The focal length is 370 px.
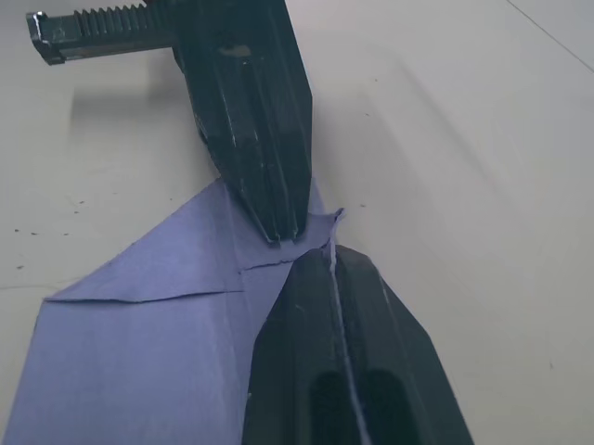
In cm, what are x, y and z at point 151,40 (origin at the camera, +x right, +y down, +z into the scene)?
(-4.6, -5.7, 11.3)

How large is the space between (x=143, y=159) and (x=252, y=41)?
5.3 centimetres

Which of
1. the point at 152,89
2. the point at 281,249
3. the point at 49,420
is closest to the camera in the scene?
the point at 49,420

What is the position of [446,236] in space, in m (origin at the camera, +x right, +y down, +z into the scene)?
(0.050, 0.006, 0.121)

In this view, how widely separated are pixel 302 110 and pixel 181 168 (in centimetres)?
4.6

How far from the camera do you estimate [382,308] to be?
68 mm

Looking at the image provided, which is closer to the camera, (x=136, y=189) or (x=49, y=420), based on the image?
(x=49, y=420)

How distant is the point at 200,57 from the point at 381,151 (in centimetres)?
7.6

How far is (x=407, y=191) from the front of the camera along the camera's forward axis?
13.2 cm

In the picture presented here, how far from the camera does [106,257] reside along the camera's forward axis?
9.9 centimetres

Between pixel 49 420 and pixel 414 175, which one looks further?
pixel 414 175

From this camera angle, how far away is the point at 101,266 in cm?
9.7

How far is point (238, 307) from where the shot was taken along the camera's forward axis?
9.3 centimetres

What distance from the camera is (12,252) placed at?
0.096 metres

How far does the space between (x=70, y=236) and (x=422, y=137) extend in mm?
134

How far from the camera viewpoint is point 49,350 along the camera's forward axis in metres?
0.084

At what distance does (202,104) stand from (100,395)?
0.077 metres

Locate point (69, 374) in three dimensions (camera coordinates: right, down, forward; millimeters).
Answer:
(-52, 35, 82)

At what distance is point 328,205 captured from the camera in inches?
4.70

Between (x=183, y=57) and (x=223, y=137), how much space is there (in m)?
0.028

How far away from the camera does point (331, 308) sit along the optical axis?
0.069 meters

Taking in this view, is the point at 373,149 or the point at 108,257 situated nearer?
the point at 108,257

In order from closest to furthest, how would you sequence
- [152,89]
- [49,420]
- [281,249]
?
[49,420] < [281,249] < [152,89]
